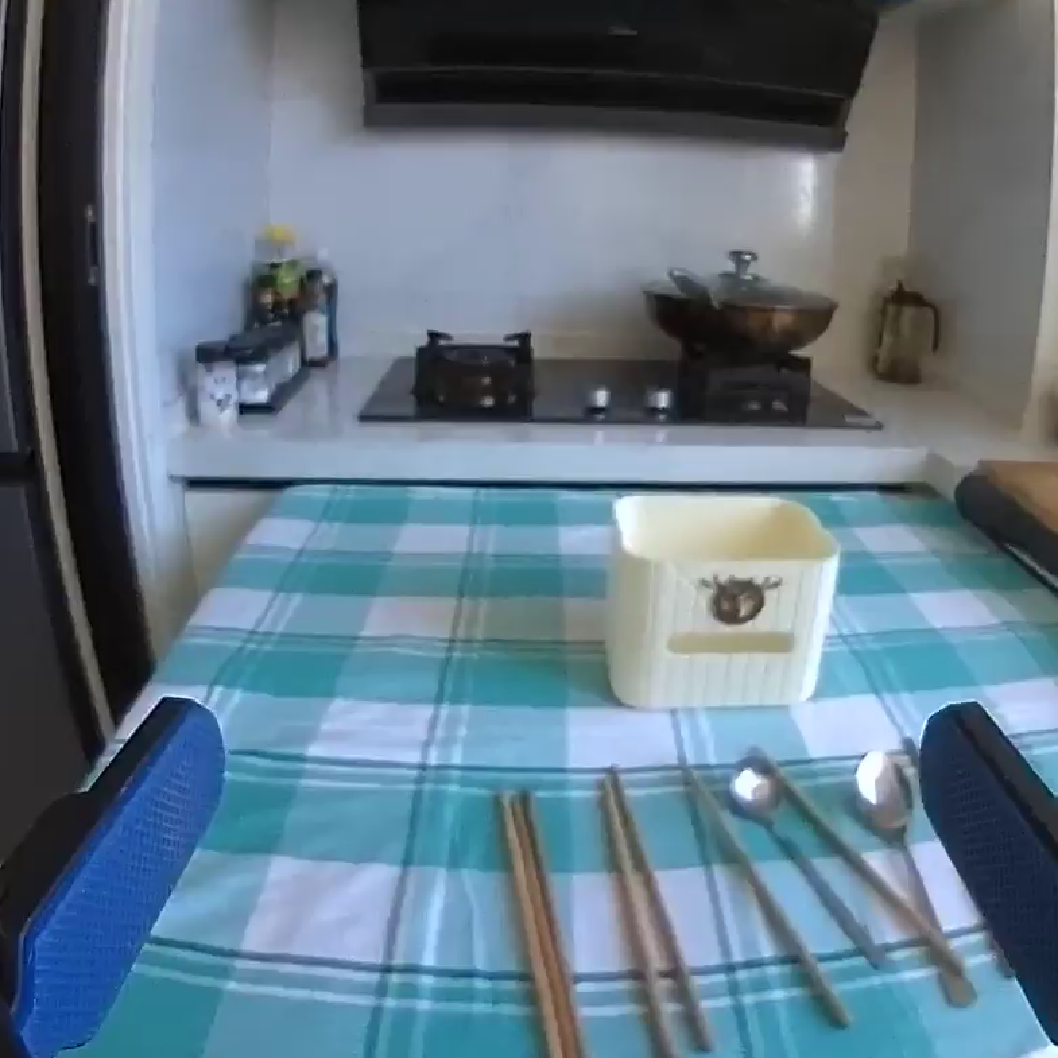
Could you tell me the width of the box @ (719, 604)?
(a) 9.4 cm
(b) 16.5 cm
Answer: (b) 16.5 cm
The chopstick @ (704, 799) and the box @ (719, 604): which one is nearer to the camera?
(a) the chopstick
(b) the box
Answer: (a) the chopstick
